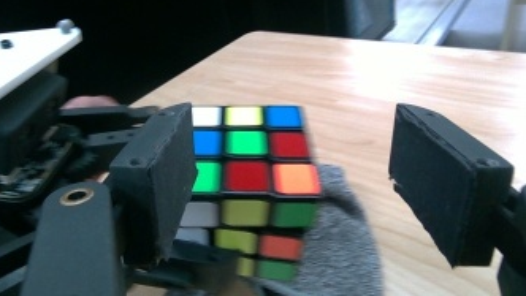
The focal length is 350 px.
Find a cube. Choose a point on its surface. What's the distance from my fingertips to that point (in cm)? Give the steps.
Where the fingertips would meet: at (292, 125), depth ~ 11.2 cm
Cube: at (251, 154), depth ~ 13.9 cm
Ahead = object depth - fingertip depth = 13.9 - 11.2 = 2.7 cm
Right of the fingertips ~ -1.5 cm
Down from the fingertips ~ 1.3 cm
Total distance = sqrt(ahead**2 + right**2 + down**2) = sqrt(2.7**2 + (-1.5)**2 + 1.3**2) = 3.4 cm
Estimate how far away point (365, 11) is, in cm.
177.9
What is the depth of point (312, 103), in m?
0.447
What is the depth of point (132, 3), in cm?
100.9
